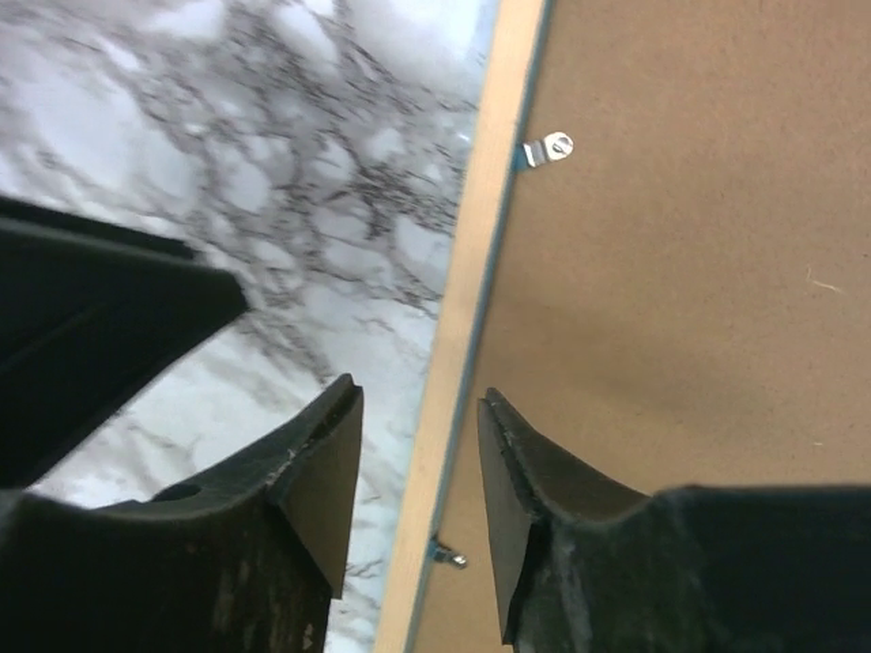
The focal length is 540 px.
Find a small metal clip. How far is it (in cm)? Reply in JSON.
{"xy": [551, 148], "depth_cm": 18.5}
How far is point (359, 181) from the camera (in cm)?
22.0
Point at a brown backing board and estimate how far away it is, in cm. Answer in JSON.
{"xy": [678, 320], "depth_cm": 18.6}
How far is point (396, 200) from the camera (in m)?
0.218
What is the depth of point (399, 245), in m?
0.222
